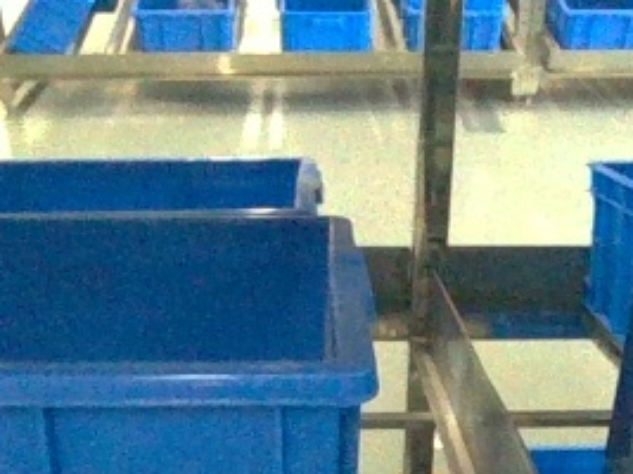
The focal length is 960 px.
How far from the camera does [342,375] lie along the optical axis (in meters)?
0.38

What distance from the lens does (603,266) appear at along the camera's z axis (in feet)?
3.54

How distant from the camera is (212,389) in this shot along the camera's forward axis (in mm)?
375

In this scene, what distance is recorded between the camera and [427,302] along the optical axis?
111.8 centimetres

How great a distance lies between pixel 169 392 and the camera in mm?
373
